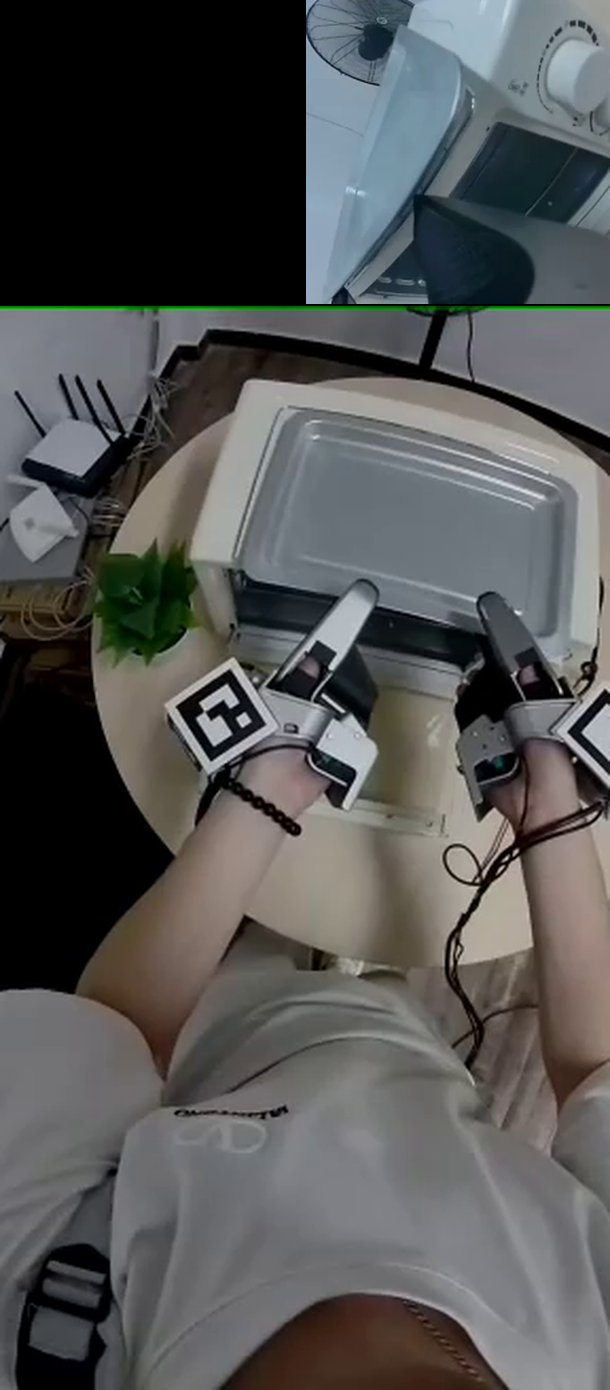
1. Report the point-to-point distance between the point at (x=537, y=66) and the point at (x=322, y=19). I need it in inches.
41.9 inches.
2. Report the point-to-point distance between the point at (x=343, y=142) and the point at (x=478, y=129). I need it in inches.
59.7 inches.
3. Report the point-to-point distance between the point at (x=312, y=156) and the point at (x=357, y=117). I need it in inches.
20.5 inches.
